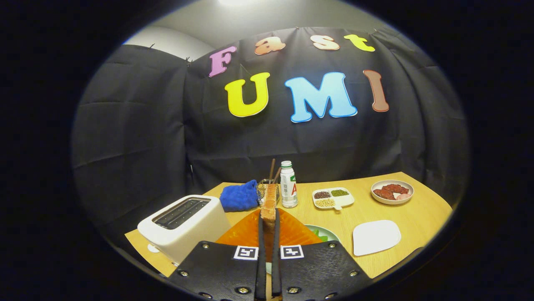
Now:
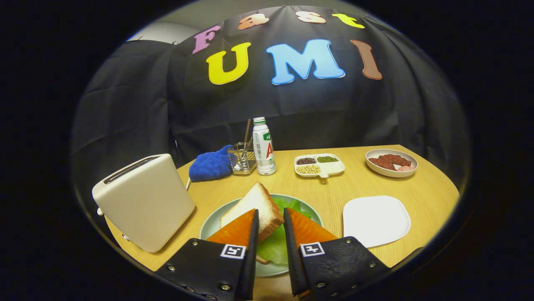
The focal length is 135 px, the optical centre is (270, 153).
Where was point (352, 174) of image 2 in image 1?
[360, 205]
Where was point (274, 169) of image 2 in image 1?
[296, 203]
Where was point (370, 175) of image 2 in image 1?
[374, 204]
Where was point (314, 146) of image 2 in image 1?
[327, 179]
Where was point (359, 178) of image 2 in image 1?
[365, 207]
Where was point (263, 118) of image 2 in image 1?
[289, 163]
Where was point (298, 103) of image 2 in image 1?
[315, 140]
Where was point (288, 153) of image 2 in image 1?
[305, 186]
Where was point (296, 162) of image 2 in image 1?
[314, 196]
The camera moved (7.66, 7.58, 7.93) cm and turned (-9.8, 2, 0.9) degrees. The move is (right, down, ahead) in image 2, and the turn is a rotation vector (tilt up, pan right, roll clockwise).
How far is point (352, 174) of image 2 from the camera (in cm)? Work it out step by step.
Match in image 1: (360, 205)
Lens distortion: too large to triangulate
Depth ≈ 34.5 cm
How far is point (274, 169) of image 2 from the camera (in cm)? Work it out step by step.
Match in image 1: (296, 203)
Lens distortion: too large to triangulate
Depth ≈ 45.2 cm
